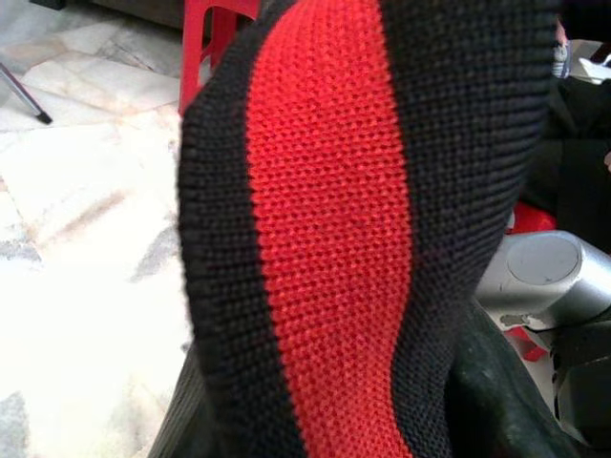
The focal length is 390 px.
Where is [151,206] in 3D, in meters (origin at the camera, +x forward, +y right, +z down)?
(1.010, -0.410, -0.059)

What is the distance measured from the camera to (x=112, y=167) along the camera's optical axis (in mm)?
1053

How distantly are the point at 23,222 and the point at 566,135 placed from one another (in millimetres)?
1165

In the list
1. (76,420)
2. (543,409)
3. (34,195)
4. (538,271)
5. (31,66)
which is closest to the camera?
(543,409)

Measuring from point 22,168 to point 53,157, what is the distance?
0.252ft

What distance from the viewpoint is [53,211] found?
3.092 feet

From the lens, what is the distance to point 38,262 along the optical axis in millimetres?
864

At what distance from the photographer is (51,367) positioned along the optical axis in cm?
75.1

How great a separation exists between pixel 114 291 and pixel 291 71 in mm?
931

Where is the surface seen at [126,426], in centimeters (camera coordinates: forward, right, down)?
(72.3, -34.2, 37.7)

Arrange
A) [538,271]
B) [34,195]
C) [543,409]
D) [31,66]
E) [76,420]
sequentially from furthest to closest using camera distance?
[31,66], [34,195], [76,420], [538,271], [543,409]

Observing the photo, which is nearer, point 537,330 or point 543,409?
point 543,409

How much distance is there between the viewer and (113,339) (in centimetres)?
80.6

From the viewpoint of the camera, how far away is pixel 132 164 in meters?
1.07

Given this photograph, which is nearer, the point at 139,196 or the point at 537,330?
the point at 537,330

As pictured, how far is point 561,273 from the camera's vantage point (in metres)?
0.32

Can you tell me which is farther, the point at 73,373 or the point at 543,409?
the point at 73,373

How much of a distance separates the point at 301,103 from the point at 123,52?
1573mm

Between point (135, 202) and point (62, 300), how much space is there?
0.970 feet

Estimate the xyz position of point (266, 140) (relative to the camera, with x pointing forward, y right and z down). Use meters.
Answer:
(0.056, -0.006, -0.013)

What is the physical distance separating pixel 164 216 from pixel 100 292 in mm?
246

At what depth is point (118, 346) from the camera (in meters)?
0.80

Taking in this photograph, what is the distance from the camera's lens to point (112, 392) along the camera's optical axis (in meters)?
0.75
